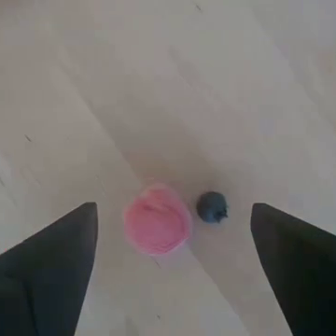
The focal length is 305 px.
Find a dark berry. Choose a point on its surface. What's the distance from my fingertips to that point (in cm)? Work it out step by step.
Where the fingertips would meet: pixel (182, 218), depth ≈ 10.9 cm
Dark berry: pixel (211, 206), depth ≈ 14.2 cm
Forward = object depth - fingertip depth = 14.2 - 10.9 = 3.3 cm
Right of the fingertips ≈ 1.7 cm
Down from the fingertips ≈ 0.0 cm
Distance = sqrt(forward^2 + right^2 + down^2) = sqrt(3.3^2 + 1.7^2 + 0.0^2) = 3.7 cm
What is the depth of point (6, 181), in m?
0.147
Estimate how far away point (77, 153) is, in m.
0.145
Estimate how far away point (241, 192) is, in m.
0.144
